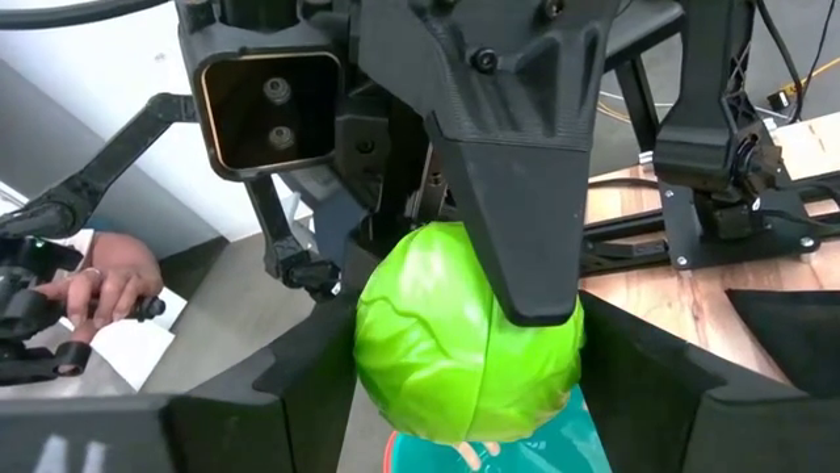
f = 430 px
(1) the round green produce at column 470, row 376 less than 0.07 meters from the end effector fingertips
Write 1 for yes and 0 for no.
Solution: 1
